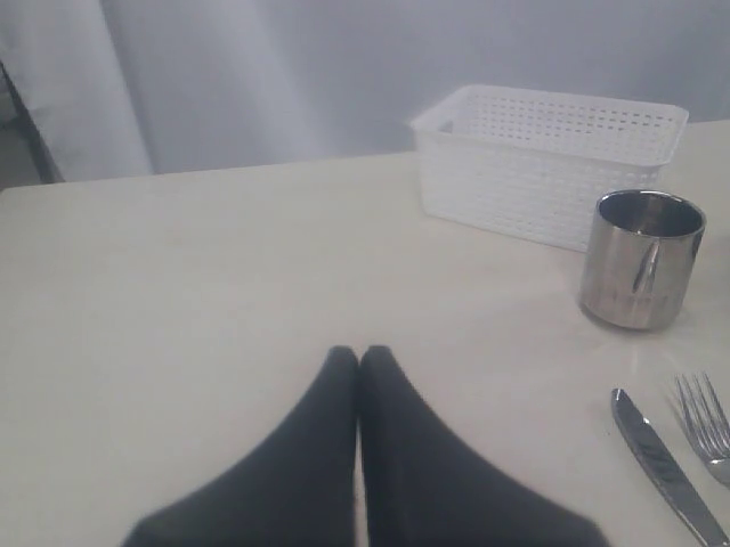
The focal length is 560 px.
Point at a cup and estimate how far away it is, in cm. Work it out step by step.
Location: (645, 261)
Opposite edges: (628, 328), (655, 191)
Span in pixels = sqrt((655 - 628)**2 + (328 - 191)**2) = 140 px
Physical span ~ 9.7 cm
Distance from the camera = focal length * physical span / span in pixels = 560 * 9.7 / 140 = 38.8 cm
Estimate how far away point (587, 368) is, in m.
0.375
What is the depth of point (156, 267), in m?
0.501
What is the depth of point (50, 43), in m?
0.777
